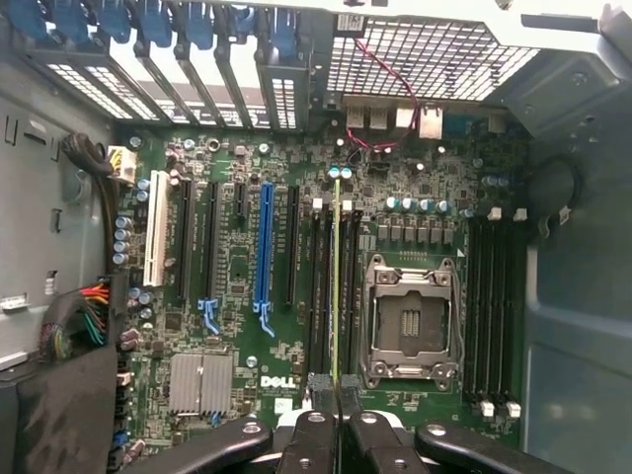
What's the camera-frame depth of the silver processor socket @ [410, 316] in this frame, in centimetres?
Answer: I'd estimate 30.3 centimetres.
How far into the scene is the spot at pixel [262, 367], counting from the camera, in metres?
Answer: Estimated at 0.300 metres.
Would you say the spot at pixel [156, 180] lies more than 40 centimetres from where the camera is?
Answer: No
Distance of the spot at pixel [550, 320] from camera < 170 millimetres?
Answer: No
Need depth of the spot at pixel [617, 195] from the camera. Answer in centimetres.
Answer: It's 22.6 centimetres away.
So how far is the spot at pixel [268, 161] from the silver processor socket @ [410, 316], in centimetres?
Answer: That's roughly 16.5 centimetres.
